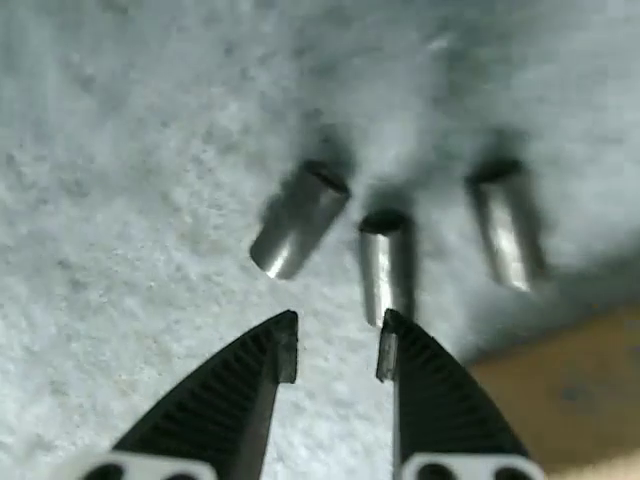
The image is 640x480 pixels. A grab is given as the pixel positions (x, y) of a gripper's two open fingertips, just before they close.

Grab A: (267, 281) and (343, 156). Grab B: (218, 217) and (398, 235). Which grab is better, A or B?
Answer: A

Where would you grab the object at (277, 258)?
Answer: [[226, 257], [380, 179]]

